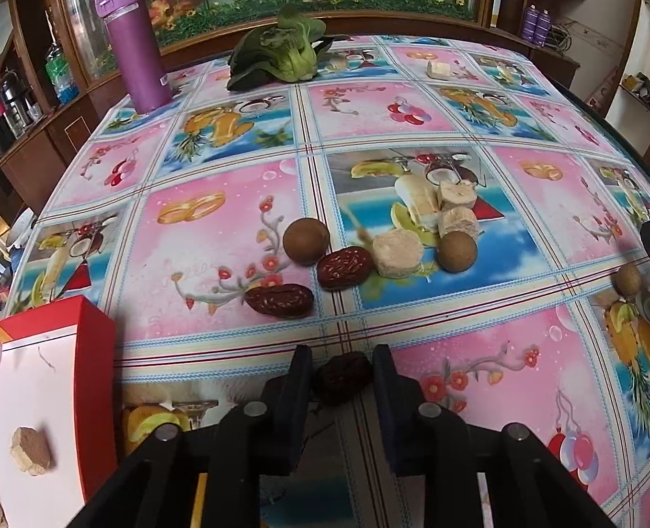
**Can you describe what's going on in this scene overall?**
A black two-fingered gripper reaches over a table covered with a colourful cloth of pink and blue squares printed with fruit, drinks and flowers. Dark wrinkled dried fruits, round brown balls and pale rough chunks are scattered on it, with a red-edged white box at the left. A leafy green vegetable and a purple bottle stand toward the back.

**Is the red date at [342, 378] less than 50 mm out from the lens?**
nope

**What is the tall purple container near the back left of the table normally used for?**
It is normally used for carrying and keeping drinks.

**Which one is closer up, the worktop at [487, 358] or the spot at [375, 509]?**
the spot at [375, 509]

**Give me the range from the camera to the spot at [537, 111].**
277 mm

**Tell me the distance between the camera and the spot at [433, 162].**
201 mm

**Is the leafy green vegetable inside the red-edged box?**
No, it is lying on the tablecloth toward the back of the table.

